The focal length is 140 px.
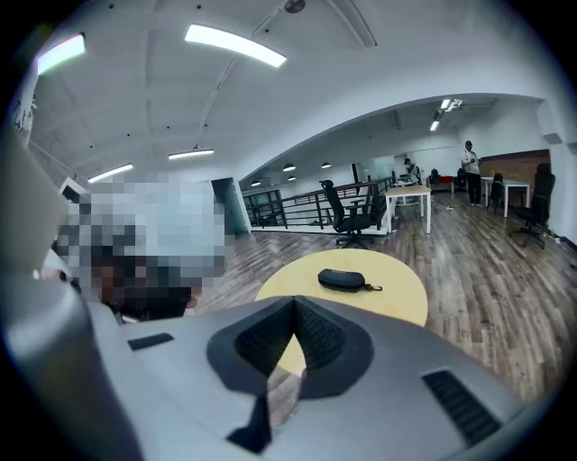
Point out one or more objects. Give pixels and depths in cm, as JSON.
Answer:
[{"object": "table", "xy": [397, 293], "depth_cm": 34.2}, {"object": "case", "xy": [342, 281], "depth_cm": 40.7}]

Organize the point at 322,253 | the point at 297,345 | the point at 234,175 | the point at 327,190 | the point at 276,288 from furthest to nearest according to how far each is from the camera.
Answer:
the point at 234,175, the point at 327,190, the point at 322,253, the point at 276,288, the point at 297,345

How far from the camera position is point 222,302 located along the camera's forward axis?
154.6 centimetres

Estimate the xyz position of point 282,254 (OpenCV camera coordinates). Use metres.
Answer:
(-0.205, 0.495, 2.603)

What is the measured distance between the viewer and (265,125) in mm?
3104

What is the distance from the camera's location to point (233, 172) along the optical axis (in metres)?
4.618

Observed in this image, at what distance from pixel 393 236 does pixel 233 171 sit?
524.3 centimetres

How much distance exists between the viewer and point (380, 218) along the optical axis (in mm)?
2248

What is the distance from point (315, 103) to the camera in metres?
2.113

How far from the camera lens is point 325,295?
0.432 metres

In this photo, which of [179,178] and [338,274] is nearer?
[338,274]

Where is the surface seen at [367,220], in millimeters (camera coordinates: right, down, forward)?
(1116, -132, 1904)

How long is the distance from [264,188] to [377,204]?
13.443 feet

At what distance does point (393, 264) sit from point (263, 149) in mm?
4060

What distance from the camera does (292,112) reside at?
2.492m

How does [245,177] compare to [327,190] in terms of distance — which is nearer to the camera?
[327,190]

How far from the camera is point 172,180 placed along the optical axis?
3306 mm

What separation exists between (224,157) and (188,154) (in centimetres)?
162.0
